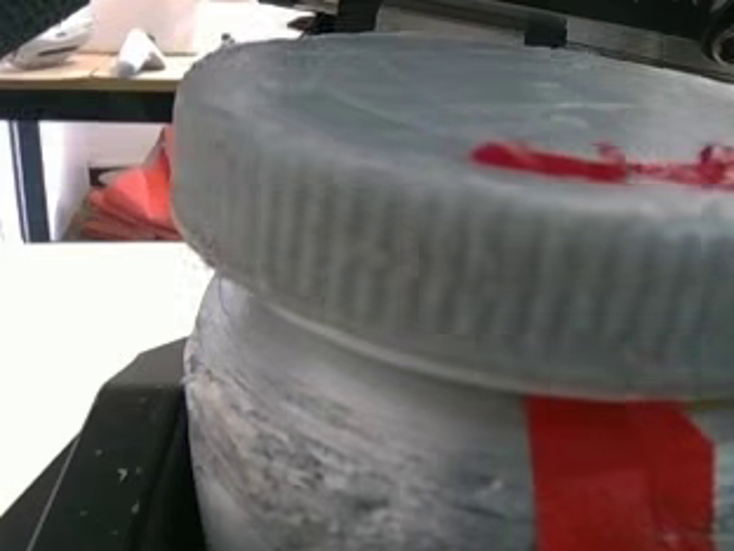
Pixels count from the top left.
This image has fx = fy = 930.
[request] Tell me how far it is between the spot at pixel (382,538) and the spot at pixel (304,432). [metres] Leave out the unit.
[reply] 0.008
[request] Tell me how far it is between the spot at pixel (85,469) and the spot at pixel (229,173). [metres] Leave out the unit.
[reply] 0.026
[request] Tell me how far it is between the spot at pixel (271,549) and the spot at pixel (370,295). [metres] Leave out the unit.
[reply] 0.019
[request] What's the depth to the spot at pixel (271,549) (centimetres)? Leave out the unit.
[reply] 6.1
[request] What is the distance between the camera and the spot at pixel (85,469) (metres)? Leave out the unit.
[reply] 0.069
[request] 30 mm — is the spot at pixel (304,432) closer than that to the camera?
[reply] No
